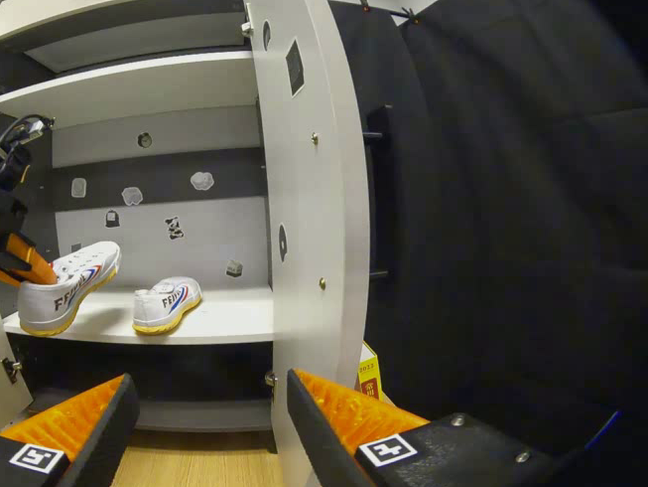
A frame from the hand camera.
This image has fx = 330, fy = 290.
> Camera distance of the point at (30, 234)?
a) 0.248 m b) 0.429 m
b
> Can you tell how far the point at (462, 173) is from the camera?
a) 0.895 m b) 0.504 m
a
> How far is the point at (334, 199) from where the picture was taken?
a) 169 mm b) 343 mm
a
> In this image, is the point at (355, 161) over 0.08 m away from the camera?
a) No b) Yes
b
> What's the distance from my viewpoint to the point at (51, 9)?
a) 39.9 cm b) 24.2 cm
b
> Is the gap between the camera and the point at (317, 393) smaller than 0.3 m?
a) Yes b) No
a
